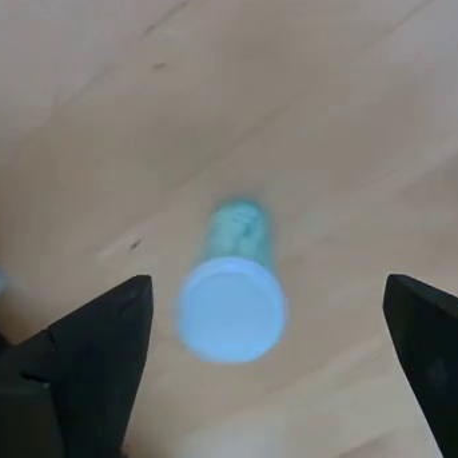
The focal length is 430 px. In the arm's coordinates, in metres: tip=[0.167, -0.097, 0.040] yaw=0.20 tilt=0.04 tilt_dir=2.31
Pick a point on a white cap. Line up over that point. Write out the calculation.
White cap: pixel (231, 319)
Where the gripper would land: (265, 298)
Gap right in the image ≈ -0.008 m
Gap up in the image ≈ -0.004 m
Image right, in the arm's axes = (cos(yaw), sin(yaw)) = (cos(0.20), sin(0.20)) = (0.980, 0.199)
Image up, in the arm's axes = (-sin(yaw), cos(yaw)) = (-0.199, 0.980)
Move = gap right · image right + gap up · image up = -0.008 · (0.980, 0.199) + (-0.004) · (-0.199, 0.980) = (-0.007, -0.006) m
Goal = tip + move = (0.167, -0.097) + (-0.007, -0.006) = (0.160, -0.103) m
Length of the move = √((-0.007)² + (-0.006)²) = 0.009 m
Lined up already (within 0.02 m)? 0.009 < 0.02, so yes
